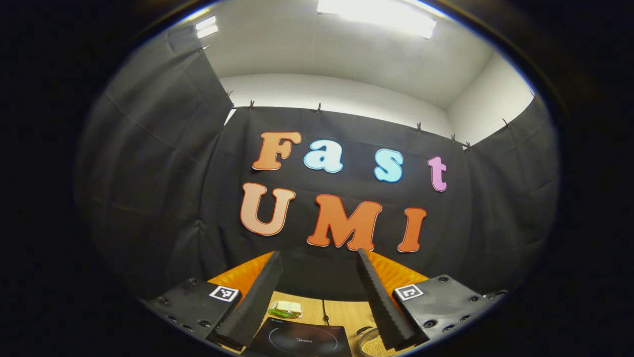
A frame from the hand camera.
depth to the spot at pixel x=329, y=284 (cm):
64.4
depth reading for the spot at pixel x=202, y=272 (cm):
62.2
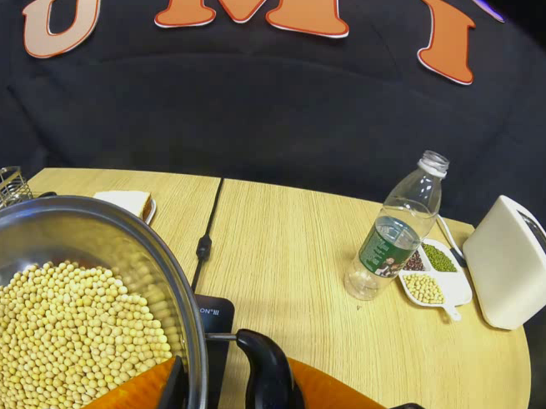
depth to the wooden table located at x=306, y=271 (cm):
36.1
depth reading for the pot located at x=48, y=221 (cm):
14.6
